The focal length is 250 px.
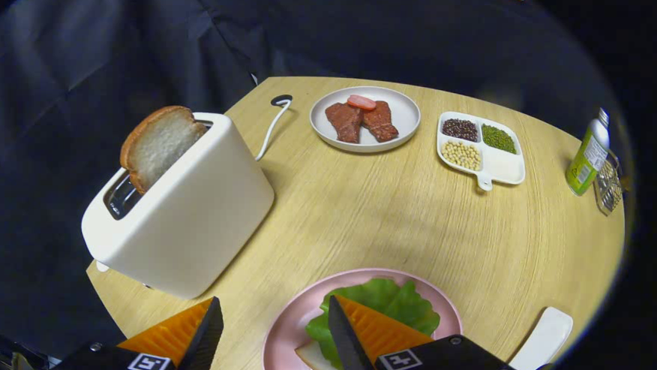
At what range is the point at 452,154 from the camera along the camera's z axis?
0.361 meters

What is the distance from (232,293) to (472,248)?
318 mm

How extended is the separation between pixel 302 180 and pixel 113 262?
0.300 m

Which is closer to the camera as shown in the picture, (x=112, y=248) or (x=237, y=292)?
(x=112, y=248)

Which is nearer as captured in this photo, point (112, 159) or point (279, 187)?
point (279, 187)

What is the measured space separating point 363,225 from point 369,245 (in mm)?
33

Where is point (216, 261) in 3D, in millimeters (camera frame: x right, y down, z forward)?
(-137, 110, 270)

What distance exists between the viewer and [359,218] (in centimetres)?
32.9

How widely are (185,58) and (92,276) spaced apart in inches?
35.64

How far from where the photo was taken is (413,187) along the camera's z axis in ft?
1.145

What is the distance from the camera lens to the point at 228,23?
728 millimetres

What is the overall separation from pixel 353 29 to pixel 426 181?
58.4 cm

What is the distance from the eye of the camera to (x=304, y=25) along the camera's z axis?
0.675 metres

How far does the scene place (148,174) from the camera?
0.579 feet

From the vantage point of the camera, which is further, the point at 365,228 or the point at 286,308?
the point at 365,228

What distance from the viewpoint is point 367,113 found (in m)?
0.454

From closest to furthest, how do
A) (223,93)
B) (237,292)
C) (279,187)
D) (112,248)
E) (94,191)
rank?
(112,248), (237,292), (279,187), (94,191), (223,93)

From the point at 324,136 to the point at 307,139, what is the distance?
2.24 inches

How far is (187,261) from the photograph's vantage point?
0.229 m

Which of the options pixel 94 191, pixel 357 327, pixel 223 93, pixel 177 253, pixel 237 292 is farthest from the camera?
pixel 223 93

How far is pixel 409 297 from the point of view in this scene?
0.706 ft

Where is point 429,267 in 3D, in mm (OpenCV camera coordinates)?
(126, 108, 264)

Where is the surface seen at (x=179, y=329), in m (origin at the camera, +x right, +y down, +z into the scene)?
(-0.065, 0.077, 0.079)
